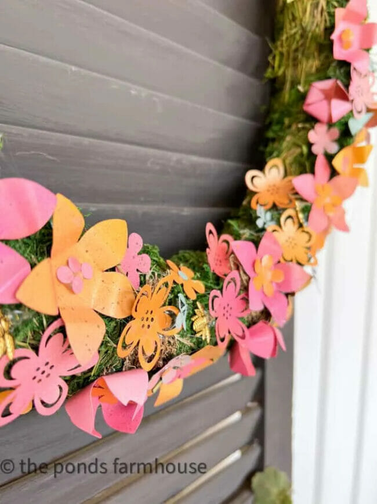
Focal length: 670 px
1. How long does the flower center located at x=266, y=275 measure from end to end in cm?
3.0
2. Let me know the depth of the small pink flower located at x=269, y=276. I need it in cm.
48.4
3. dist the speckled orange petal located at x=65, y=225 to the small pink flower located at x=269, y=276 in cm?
18.3
